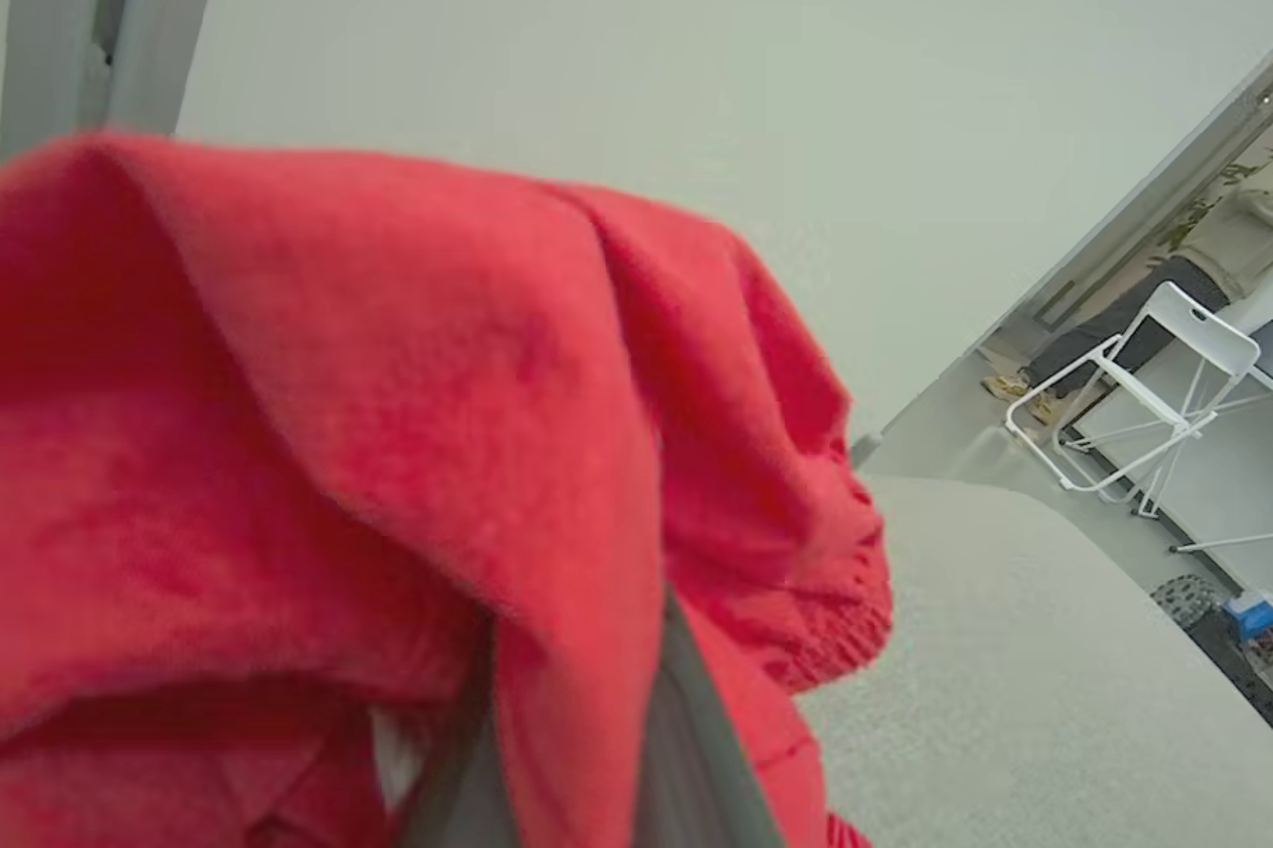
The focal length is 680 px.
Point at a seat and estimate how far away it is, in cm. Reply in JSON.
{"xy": [1192, 322], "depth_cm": 211.2}
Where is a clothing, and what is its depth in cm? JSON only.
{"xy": [1241, 238], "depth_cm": 227.1}
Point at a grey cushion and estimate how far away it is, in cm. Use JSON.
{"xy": [1098, 823], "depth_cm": 29.8}
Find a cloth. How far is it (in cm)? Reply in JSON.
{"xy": [1086, 336], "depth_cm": 266.8}
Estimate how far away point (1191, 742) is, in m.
0.420
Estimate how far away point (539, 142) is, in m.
0.484
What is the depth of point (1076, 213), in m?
0.776
